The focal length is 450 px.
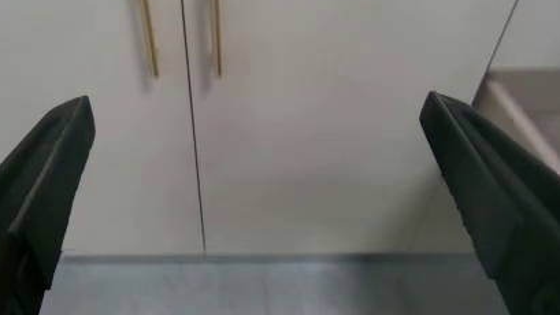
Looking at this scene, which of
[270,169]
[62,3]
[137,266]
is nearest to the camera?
[62,3]

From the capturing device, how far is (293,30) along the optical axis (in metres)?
0.495

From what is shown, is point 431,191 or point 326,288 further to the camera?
point 326,288

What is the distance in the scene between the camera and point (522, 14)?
0.515 metres

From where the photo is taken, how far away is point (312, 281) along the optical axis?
914 millimetres

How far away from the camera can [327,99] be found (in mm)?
573

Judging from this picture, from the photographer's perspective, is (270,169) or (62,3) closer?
(62,3)

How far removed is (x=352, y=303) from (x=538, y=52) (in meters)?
0.548

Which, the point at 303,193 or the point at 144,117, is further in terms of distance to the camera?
the point at 303,193

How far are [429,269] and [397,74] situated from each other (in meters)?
0.528

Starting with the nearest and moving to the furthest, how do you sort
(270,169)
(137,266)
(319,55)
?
(319,55)
(270,169)
(137,266)

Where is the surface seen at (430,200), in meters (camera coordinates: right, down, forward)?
(0.234, 0.067, 0.744)

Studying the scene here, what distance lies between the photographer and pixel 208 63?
512 mm

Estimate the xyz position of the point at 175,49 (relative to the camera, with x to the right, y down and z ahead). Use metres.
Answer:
(-0.119, -0.122, 0.494)

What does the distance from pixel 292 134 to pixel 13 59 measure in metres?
0.358

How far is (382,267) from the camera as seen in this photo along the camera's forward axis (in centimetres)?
94.1

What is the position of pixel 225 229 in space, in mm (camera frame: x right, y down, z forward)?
(-95, 121, 759)

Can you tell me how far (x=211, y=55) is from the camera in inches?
18.71

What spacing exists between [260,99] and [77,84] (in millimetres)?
224

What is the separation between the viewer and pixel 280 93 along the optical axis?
1.827 ft

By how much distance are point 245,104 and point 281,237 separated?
0.308m

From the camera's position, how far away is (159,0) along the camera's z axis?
448 mm

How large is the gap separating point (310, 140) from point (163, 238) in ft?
1.057
